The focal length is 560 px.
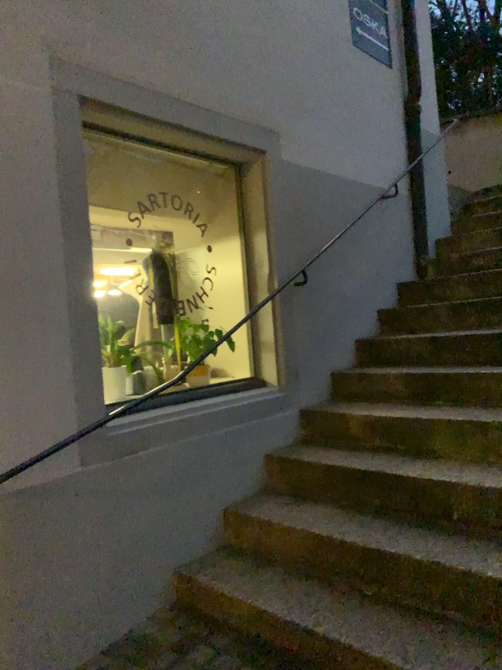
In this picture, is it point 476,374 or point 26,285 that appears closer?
point 26,285

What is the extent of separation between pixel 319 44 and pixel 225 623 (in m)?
3.19

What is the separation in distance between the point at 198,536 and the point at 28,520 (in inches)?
32.9

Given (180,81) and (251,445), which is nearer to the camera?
(180,81)

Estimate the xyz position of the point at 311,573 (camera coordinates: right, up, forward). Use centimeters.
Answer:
(24, -94, 214)

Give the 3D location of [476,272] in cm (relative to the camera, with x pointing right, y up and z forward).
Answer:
(148, 36, 365)

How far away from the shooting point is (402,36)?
4359mm

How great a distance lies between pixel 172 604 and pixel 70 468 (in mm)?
750

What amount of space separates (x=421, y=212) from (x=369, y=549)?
118 inches

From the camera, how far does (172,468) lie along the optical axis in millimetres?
2383

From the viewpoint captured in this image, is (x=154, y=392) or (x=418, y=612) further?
(x=154, y=392)

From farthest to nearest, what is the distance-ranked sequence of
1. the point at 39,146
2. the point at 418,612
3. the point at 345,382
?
the point at 345,382 > the point at 39,146 > the point at 418,612

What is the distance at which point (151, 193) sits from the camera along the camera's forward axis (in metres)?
2.84

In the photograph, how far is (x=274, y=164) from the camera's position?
120 inches

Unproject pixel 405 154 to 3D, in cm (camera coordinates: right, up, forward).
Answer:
(121, 135, 435)

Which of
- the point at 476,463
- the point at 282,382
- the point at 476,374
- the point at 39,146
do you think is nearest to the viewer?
the point at 39,146

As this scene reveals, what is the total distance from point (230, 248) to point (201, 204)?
0.31m

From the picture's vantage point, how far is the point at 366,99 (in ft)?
12.7

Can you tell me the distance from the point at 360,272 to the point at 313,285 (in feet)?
1.83

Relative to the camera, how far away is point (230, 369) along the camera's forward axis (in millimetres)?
3229

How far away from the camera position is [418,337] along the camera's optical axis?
10.8ft

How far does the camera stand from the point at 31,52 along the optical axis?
78.4 inches

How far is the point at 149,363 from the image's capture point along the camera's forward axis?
2.89 meters
